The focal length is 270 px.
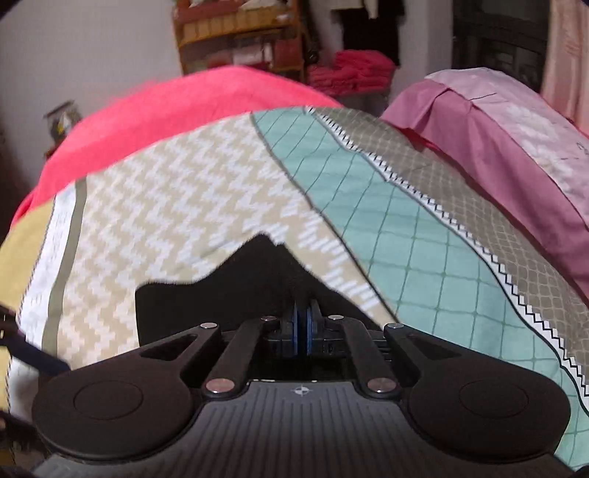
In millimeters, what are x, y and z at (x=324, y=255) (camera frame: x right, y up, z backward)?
(18, -12, -203)

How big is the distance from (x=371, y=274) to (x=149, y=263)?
7.74 inches

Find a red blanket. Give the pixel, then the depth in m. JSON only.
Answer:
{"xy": [166, 106], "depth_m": 0.402}

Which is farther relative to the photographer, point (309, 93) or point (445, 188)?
point (309, 93)

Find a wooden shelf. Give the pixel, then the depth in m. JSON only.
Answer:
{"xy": [239, 37], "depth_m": 1.284}

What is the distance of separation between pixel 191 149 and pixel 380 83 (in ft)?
5.788

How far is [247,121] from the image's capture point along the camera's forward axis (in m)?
0.384

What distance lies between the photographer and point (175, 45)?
121.8cm

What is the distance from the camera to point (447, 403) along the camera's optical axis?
4.6cm

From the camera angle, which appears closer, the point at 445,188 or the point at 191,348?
the point at 191,348

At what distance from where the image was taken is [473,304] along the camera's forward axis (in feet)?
0.508

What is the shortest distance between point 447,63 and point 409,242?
1.894m

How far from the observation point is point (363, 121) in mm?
378

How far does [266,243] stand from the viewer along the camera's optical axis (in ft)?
0.707

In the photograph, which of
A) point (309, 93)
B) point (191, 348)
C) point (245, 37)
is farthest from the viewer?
point (245, 37)

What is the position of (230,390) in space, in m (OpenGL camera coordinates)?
(-0.016, -0.034, -0.054)

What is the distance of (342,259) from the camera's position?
199 mm

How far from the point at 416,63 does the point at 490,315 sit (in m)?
1.863

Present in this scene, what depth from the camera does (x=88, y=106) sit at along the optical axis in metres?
1.253
